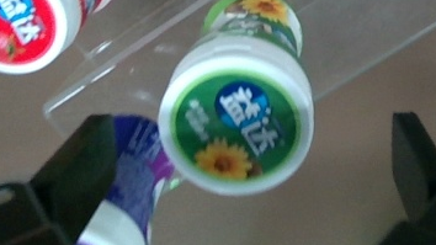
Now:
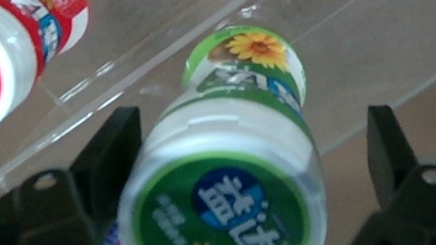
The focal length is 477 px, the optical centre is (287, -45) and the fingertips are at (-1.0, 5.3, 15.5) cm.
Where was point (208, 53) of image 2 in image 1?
[224, 9]
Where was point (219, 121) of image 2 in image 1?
[236, 50]
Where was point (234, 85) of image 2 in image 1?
[247, 29]
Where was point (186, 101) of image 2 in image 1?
[211, 37]
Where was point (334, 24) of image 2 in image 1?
out of view
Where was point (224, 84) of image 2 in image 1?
[239, 28]
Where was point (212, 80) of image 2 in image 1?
[230, 25]
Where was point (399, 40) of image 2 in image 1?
[382, 9]
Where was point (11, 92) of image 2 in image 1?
[63, 36]
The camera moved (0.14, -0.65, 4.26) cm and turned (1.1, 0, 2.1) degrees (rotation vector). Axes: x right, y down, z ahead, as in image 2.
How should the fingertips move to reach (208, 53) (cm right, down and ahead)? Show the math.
In image 1: (224, 9)
Lens distortion: small
Corrected for the turn = (224, 9) rotated by (-1.1, 0, -2.1) degrees = (226, 21)
Disparity in y = 21 - 53 = -32 px
Pixels from centre = 21 - (-45) = 66 px
Depth = (focal length · move down - pixels from centre · move ahead) / disparity = (477 · (-0.65) - 66 · 4.26) / (-32) = (-310.05 - 281.16) / (-32) = -591.21 / (-32) = 18.5 cm
Right of the camera = (x - centre x) · depth / focal length = (208 - 287) · 18.5 / 477 = -3.1 cm
Down from the camera = (y - centre y) · depth / focal length = (53 - (-45)) · 18.5 / 477 = 3.8 cm
Offset = (right, down, depth) - fingertips = (-3.1, 3.8, 18.5) - (-1.0, 5.3, 15.5) = (-2.1, -1.5, 3.0) cm
Is that point where the fingertips would close? no
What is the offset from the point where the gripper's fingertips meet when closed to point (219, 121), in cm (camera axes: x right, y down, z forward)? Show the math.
In image 1: (236, 50)
Lens distortion: small
Corrected for the turn = (236, 50) rotated by (-1.1, 0, -2.1) degrees = (239, 61)
Disparity in y = 61 - 121 = -60 px
Pixels from centre = 61 - (-45) = 106 px
Depth = (focal length · move down - pixels from centre · move ahead) / disparity = (477 · (-0.65) - 106 · 4.26) / (-60) = (-310.05 - 451.56) / (-60) = -761.61 / (-60) = 12.7 cm
Right of the camera = (x - centre x) · depth / focal length = (219 - 287) · 12.7 / 477 = -1.8 cm
Down from the camera = (y - centre y) · depth / focal length = (121 - (-45)) · 12.7 / 477 = 4.4 cm
Offset = (right, down, depth) - fingertips = (-1.8, 4.4, 12.7) - (-1.0, 5.3, 15.5) = (-0.8, -0.9, -2.8) cm
Is that point where the fingertips would close? maybe
